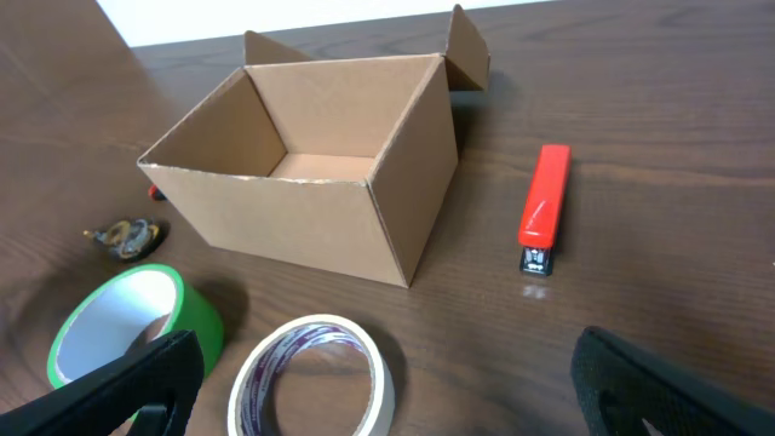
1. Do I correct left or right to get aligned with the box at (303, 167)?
left
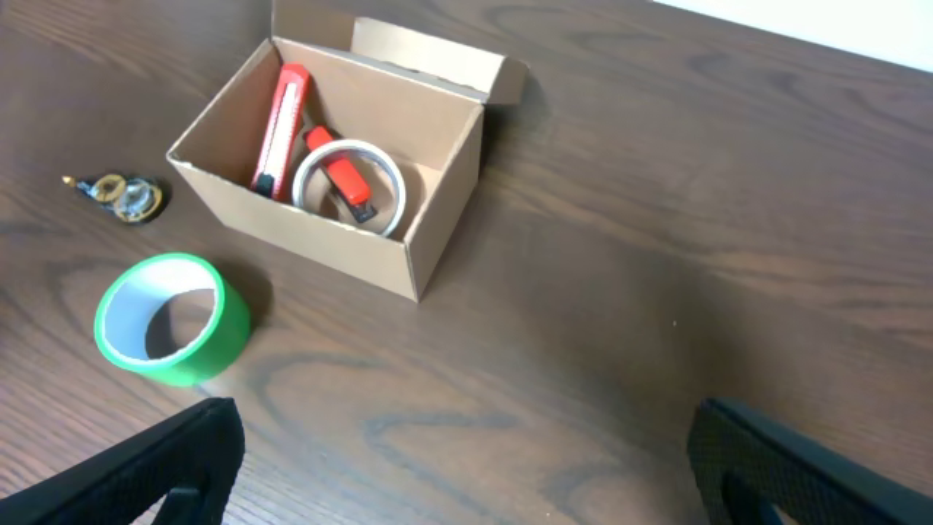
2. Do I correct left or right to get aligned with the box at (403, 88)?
left
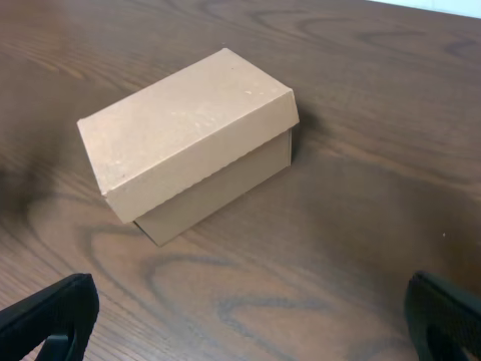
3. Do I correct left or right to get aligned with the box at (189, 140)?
left
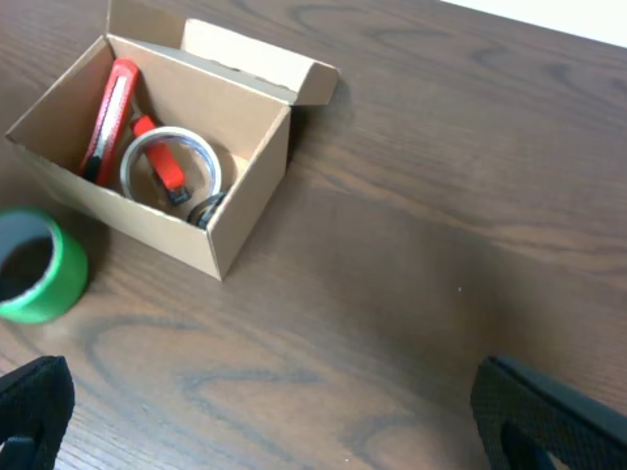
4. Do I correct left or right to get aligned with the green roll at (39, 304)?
left
